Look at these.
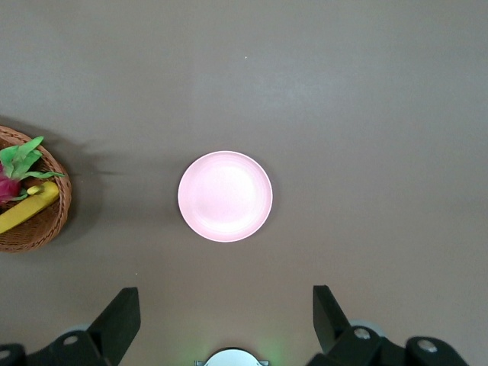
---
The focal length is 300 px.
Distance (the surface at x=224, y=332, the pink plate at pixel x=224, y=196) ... 340 mm
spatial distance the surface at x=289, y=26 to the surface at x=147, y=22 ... 273 mm
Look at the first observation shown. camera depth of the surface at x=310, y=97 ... 601 mm
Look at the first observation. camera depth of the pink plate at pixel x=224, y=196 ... 629 mm
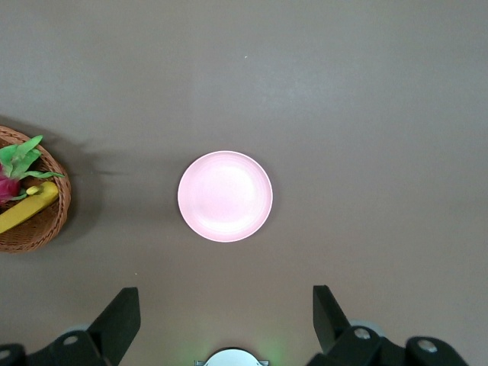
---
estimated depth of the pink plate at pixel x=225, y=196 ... 628 mm
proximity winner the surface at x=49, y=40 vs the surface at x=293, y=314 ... the surface at x=49, y=40
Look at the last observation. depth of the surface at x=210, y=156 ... 600 mm
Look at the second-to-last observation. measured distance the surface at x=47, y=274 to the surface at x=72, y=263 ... 65 mm
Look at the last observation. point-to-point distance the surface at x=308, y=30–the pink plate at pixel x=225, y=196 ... 371 mm
